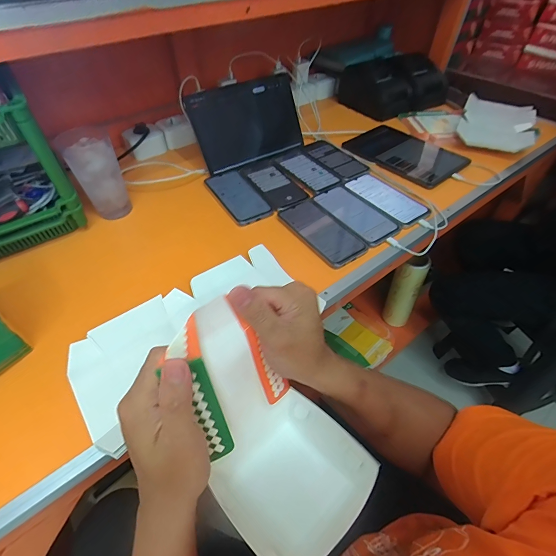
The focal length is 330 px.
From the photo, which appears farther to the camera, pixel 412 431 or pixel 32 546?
pixel 32 546

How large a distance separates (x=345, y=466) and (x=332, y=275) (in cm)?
27.9

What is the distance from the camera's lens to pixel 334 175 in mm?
691

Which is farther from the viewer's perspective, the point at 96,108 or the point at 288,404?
the point at 96,108

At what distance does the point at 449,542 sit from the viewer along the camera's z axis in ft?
0.942

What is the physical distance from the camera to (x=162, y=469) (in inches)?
8.62

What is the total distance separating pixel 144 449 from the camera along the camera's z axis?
22.7cm

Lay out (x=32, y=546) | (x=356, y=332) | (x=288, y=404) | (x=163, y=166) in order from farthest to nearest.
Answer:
(x=356, y=332)
(x=163, y=166)
(x=32, y=546)
(x=288, y=404)

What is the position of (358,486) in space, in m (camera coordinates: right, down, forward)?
(0.076, 0.197, 0.309)

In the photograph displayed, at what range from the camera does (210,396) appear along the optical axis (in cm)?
25.9

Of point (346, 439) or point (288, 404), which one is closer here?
point (346, 439)

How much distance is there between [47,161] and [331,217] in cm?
46.1

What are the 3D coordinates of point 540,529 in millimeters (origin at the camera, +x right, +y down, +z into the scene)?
(178, 171, 222)

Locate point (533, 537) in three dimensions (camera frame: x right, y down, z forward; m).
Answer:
(0.174, 0.177, 0.223)

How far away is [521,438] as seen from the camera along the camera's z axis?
1.005 feet

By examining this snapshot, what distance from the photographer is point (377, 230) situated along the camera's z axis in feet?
1.877

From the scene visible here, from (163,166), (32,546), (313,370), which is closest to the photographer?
(313,370)

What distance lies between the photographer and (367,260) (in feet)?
1.780

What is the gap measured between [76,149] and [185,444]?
0.519 m

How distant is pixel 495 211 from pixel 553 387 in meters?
0.602

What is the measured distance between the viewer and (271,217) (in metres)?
0.610

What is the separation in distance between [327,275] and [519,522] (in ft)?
1.161

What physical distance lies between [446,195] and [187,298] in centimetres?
63.4
